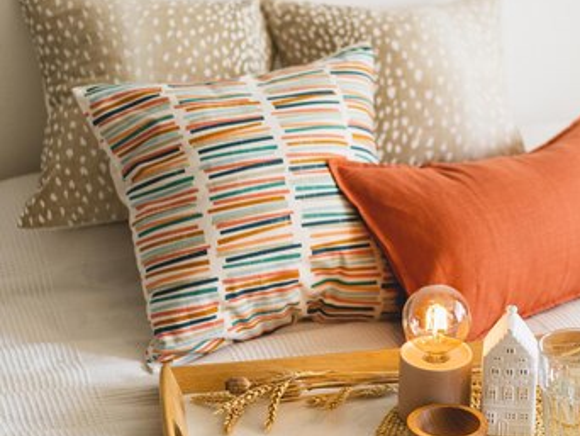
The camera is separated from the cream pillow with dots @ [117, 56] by 2.74 m.
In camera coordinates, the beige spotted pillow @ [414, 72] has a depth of 2.79 m.
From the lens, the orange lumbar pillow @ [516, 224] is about 2.50 m away.
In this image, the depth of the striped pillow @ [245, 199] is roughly 2.48 m.
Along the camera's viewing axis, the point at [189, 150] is 2.49 m out.
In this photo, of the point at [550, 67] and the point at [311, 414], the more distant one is the point at [550, 67].
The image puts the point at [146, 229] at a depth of 2.49 m.
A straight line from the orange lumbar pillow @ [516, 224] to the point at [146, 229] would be 0.50 m long.
